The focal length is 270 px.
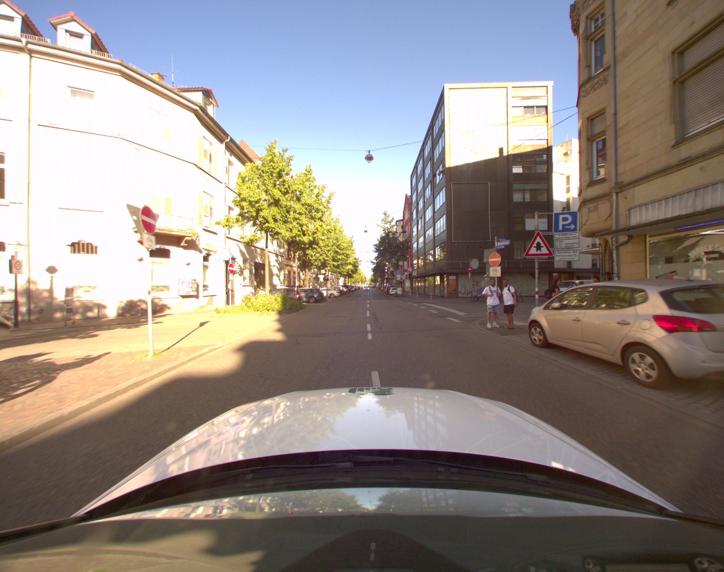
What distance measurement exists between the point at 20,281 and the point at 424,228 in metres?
39.0

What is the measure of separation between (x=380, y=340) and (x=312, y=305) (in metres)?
14.8

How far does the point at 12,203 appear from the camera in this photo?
42.2ft

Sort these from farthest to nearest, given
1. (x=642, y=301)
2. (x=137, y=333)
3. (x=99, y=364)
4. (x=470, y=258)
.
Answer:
(x=470, y=258) → (x=137, y=333) → (x=99, y=364) → (x=642, y=301)

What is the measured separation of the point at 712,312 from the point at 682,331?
0.44m

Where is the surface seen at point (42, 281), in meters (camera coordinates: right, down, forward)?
(-15.99, -0.15, 13.33)

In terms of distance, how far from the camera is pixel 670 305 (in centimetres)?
387

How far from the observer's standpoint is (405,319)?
39.8 feet

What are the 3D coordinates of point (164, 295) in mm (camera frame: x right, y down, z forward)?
(-12161, 645, 16305)

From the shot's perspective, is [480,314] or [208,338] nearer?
[208,338]

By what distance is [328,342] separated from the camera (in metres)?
7.35

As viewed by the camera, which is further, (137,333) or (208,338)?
(137,333)

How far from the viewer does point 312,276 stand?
174 feet

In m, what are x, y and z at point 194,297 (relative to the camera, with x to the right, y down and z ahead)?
(-11.16, 0.87, 17.52)

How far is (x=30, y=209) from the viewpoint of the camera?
13.1m

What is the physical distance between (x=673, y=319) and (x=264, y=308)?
51.9ft

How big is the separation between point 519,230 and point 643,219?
22909 mm

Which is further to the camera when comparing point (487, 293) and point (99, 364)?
point (487, 293)

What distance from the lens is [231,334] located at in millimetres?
8848

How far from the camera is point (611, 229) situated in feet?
32.4

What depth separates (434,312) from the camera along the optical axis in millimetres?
15372

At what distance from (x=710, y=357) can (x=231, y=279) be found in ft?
82.5

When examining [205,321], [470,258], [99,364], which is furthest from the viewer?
[470,258]
